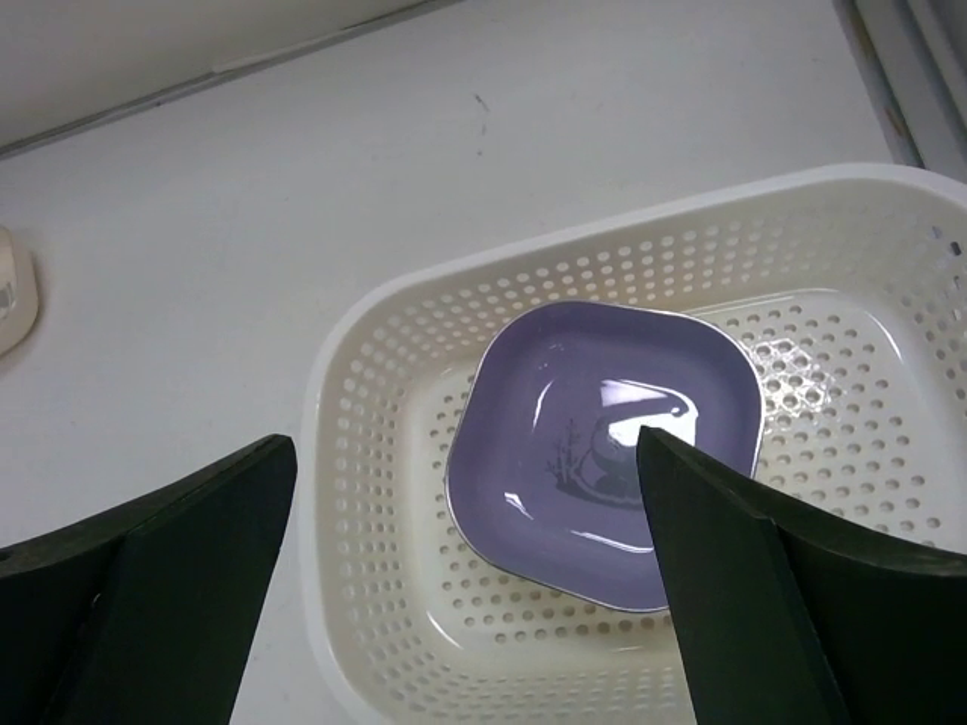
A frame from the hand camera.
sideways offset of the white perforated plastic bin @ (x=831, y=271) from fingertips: right by 20 cm
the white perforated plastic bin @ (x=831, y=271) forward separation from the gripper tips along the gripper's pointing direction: 17 cm
